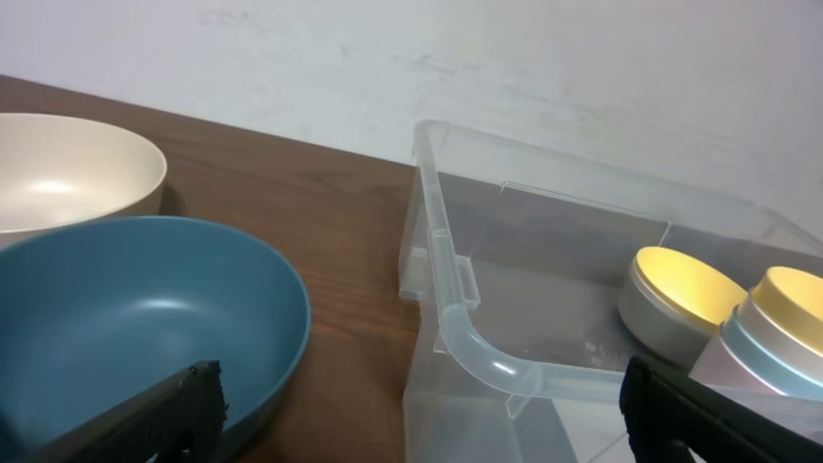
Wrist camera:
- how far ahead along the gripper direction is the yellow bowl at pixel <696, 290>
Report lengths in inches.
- Roughly 9.6 inches.
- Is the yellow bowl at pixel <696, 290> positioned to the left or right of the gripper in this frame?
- Going by the photo, right.
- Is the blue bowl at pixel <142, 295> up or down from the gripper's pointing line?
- To aim directly at the blue bowl at pixel <142, 295>, the end effector must shift, in its own frame, down.
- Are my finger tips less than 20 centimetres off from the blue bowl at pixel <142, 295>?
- No.
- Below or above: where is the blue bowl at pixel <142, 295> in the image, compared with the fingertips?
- The blue bowl at pixel <142, 295> appears above the fingertips in the image.
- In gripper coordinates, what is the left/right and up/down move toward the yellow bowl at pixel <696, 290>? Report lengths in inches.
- It's 10.1 inches to the right and 5.5 inches down.
